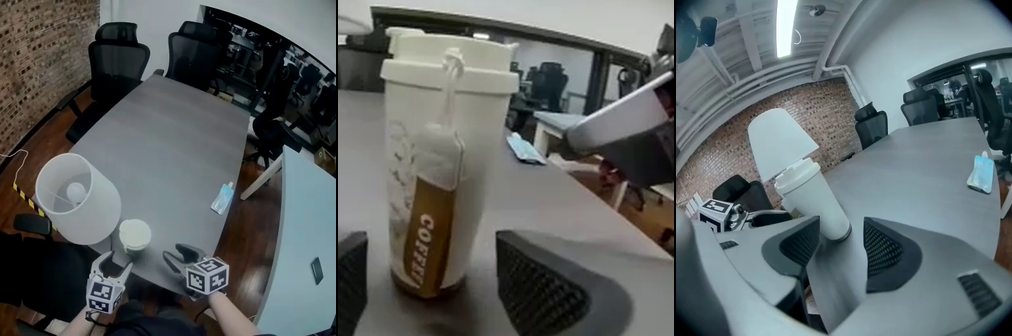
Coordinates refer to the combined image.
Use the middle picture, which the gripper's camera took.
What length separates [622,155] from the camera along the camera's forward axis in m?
0.215

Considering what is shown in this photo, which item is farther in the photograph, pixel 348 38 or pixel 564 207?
pixel 348 38

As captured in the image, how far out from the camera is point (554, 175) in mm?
476

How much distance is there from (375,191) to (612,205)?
1686 mm

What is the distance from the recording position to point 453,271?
17.8 cm

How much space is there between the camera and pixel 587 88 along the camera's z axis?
2.796 meters

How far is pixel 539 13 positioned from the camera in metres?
1.896

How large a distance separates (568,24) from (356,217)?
238.1cm

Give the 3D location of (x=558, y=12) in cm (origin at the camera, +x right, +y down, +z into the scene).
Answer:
(55.3, -136.4, 195.4)

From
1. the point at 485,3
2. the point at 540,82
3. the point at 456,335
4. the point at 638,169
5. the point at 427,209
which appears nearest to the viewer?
the point at 427,209

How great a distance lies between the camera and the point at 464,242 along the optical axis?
0.555 ft

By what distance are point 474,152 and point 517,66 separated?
2435 millimetres

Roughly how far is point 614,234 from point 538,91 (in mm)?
2410

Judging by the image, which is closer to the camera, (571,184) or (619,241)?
(619,241)

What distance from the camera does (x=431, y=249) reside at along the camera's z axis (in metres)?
0.145

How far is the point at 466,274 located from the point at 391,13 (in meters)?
2.157

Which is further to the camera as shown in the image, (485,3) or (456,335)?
(485,3)

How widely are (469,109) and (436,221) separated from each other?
0.068m

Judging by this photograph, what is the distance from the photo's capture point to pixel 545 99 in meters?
2.634

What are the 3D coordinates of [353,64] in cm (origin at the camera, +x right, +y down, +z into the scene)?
(-101.5, -69.2, 129.7)

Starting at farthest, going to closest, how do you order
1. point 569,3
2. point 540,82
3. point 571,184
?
point 540,82
point 569,3
point 571,184

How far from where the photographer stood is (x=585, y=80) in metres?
2.747

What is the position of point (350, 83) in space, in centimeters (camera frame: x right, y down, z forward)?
(-103.8, -55.5, 131.9)
